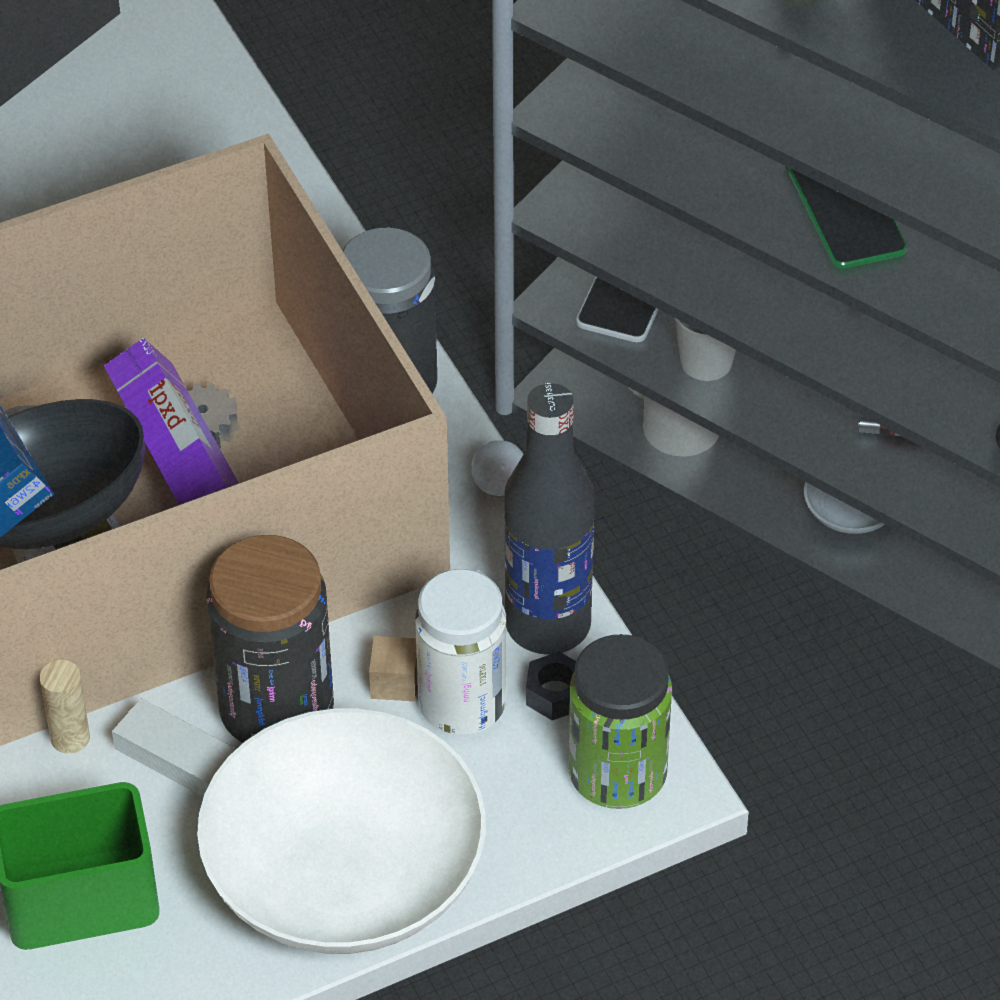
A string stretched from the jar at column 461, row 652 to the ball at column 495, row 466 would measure 0.7 feet.
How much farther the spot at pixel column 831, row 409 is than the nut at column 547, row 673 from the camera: 3.9 feet.
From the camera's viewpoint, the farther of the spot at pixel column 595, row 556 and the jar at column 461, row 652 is the spot at pixel column 595, row 556.
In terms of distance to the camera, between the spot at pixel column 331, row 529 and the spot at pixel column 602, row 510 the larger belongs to the spot at pixel column 602, row 510.
